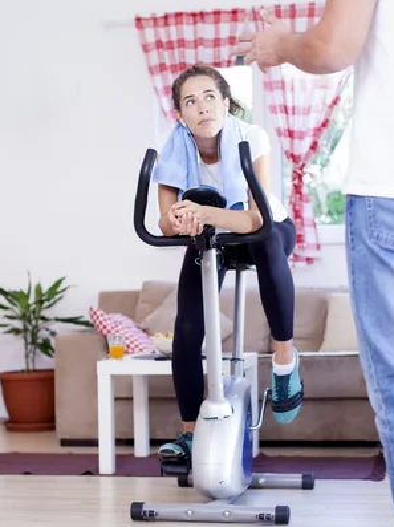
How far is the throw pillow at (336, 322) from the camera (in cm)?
471.1
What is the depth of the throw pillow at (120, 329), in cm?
470.7
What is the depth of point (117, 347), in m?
4.05
